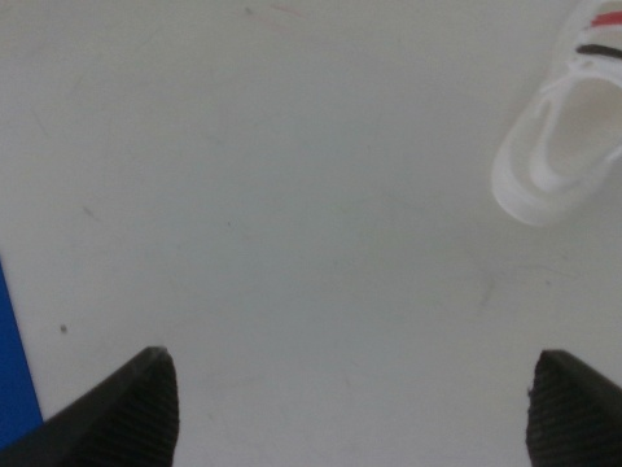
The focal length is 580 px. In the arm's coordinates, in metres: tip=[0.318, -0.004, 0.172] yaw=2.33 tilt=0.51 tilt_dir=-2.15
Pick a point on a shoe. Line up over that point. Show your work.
Shoe: at (591, 107)
Going straight down, the gripper lands at: (376, 353)
Gap right in the image ≈ 0.084 m
Gap up in the image ≈ 0.096 m
Image right, in the arm's axes = (cos(yaw), sin(yaw)) = (cos(2.33), sin(2.33)) = (-0.688, 0.725)
Image up, in the arm's axes = (-sin(yaw), cos(yaw)) = (-0.725, -0.688)
Move = gap right × image right + gap up × image up = 0.084 × (-0.688, 0.725) + 0.096 × (-0.725, -0.688) = (-0.127, -0.005) m
New position = tip + move = (0.318, -0.004) + (-0.127, -0.005) = (0.191, -0.009) m
Distance to move = √((-0.127)² + (-0.005)²) = 0.127 m
Already lined up (within 0.02 m)? 0.127 ≥ 0.02, so no
